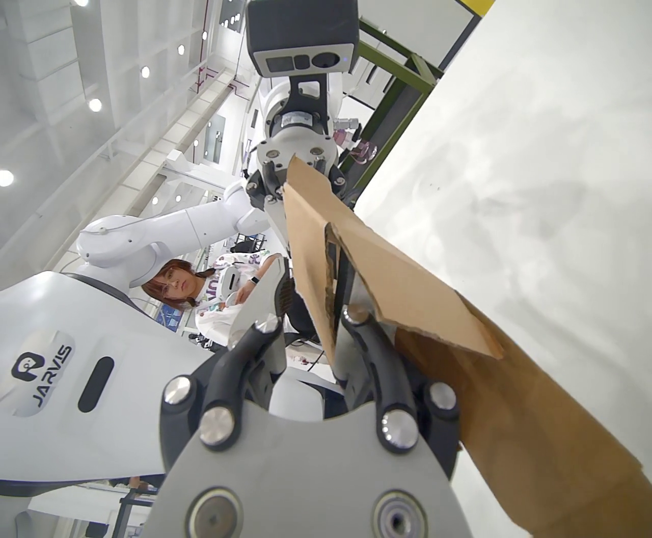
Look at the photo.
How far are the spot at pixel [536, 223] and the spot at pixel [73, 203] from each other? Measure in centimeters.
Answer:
About 586.2 cm.
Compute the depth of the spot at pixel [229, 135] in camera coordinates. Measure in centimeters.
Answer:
About 560.7 cm.
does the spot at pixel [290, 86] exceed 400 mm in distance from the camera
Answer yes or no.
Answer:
No.
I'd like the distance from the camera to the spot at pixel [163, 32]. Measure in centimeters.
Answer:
About 445.1 cm.
